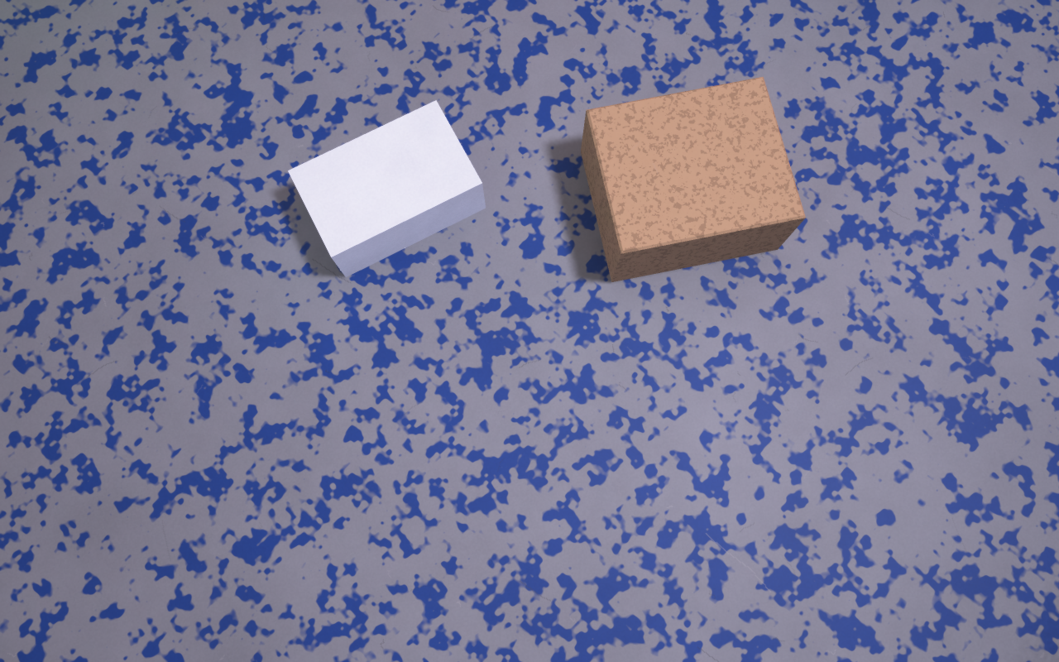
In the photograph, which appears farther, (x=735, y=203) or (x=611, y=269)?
(x=611, y=269)

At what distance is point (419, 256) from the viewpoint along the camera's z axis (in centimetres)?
31.9

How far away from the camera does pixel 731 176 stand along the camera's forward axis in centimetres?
28.9

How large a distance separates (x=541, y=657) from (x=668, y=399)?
0.102m

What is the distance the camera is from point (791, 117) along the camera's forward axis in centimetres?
33.3

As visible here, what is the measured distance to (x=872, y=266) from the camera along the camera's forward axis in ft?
1.043

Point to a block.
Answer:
(389, 189)

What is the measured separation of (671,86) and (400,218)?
4.97 inches

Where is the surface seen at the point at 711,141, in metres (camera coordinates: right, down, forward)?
(0.064, -0.067, 0.292)

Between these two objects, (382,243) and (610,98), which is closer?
(382,243)

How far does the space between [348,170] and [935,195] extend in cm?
22.7

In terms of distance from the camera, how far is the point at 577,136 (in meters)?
0.331

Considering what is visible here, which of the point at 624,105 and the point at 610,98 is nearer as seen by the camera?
the point at 624,105

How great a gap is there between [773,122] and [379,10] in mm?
169

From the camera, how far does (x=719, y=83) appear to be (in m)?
0.336

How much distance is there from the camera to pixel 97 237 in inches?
12.64

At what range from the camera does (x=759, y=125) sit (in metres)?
0.293

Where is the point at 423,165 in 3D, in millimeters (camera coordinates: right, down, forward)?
(-39, -60, 302)
